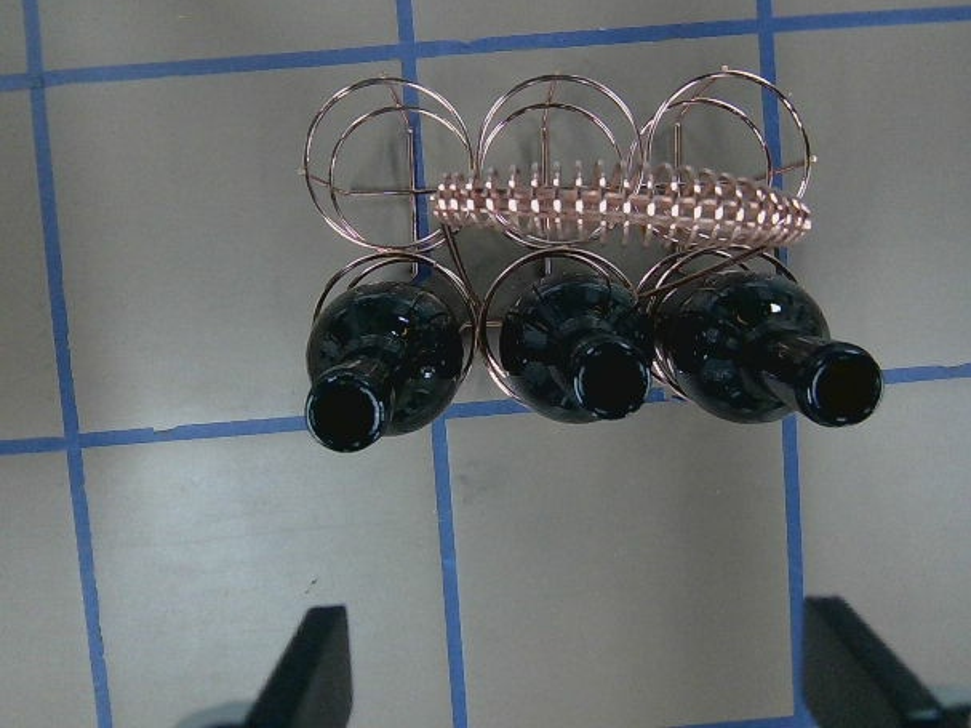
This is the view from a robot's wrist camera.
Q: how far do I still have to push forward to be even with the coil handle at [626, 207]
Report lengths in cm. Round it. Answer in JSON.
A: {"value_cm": 3}
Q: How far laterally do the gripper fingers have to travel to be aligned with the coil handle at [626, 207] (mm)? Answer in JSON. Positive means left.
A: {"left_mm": -15}
